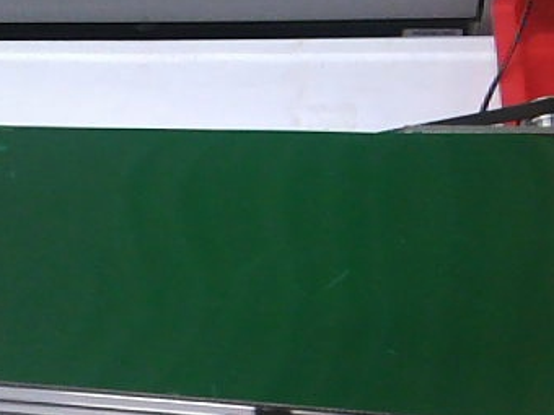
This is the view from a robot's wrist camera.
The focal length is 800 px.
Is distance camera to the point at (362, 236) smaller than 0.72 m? yes
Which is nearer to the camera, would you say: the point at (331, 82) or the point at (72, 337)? the point at (72, 337)
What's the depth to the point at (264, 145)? 0.383 m
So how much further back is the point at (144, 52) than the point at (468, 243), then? 0.230 m
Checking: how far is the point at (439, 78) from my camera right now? 0.515 m
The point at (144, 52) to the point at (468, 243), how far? 0.312 m
